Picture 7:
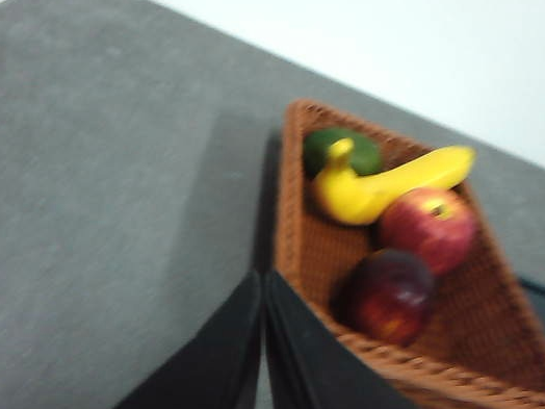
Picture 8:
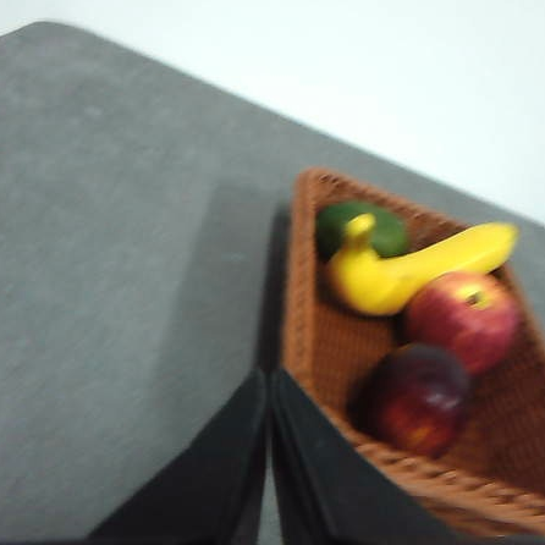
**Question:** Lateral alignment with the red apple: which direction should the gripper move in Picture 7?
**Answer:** right

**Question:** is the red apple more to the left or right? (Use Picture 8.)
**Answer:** right

